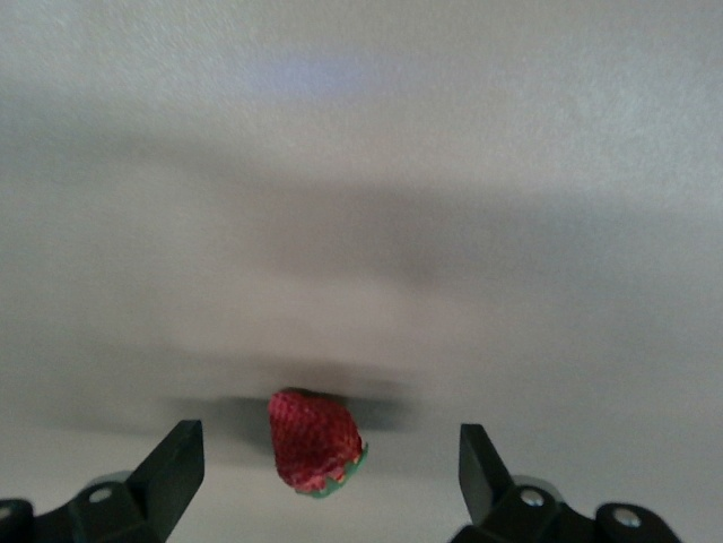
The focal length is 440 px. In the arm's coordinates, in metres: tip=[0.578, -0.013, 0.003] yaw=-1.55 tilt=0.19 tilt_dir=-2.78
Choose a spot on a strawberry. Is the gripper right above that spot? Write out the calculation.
Strawberry: at (320, 451)
Going straight down, the gripper lands at: (335, 432)
Offset right in the picture ~ -0.005 m
Offset up in the picture ~ 0.005 m, after correcting for the viewing angle (in raw pixels, the point is below the landing spot)
Picture right, in the arm's axes = (cos(yaw), sin(yaw)) = (cos(-1.55), sin(-1.55)) = (0.021, -1.000)
Picture up, in the arm's axes = (-sin(yaw), cos(yaw)) = (1.000, 0.021)
Move = offset right * picture right + offset up * picture up = -0.005 * (0.021, -1.000) + 0.005 * (1.000, 0.021) = (0.005, 0.005) m
Goal = tip + move = (0.578, -0.013) + (0.005, 0.005) = (0.583, -0.008) m
Length of the move = sqrt(0.005**2 + 0.005**2) = 0.007 m
Lined up (within 0.02 m)? 0.007 < 0.02, so yes
